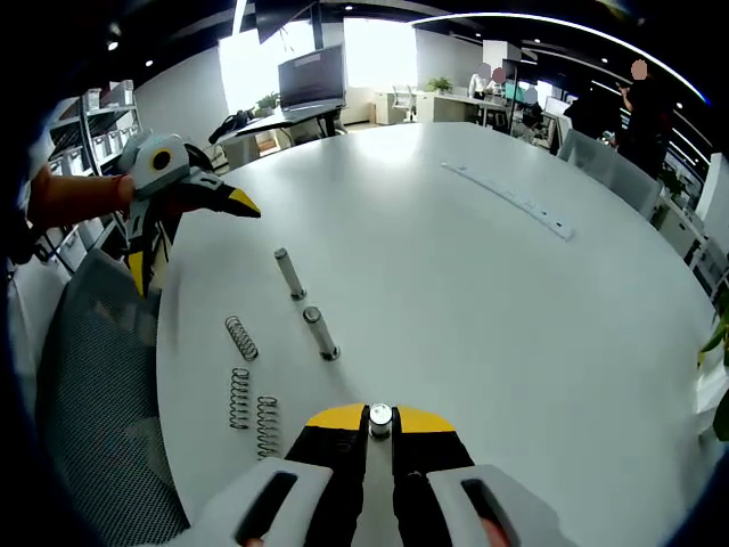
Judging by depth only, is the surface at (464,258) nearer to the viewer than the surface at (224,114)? Yes
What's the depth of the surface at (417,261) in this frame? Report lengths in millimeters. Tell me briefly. The distance between the lens and the surface at (417,261) is 265 mm.
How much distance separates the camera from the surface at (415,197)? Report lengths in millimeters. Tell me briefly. The depth of the surface at (415,197) is 359 mm.
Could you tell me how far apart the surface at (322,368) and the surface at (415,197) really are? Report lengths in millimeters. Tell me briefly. Measured point to point, the surface at (322,368) and the surface at (415,197) are 291 mm apart.
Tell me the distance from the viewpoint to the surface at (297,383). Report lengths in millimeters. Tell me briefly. Seen from the camera, the surface at (297,383) lies at a depth of 180 mm.
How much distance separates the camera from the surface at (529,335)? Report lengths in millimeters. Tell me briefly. The surface at (529,335) has a depth from the camera of 195 mm.
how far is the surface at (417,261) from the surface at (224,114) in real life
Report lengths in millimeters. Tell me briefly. Measured point to point, the surface at (224,114) and the surface at (417,261) are 4157 mm apart.
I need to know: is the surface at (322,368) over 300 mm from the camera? No
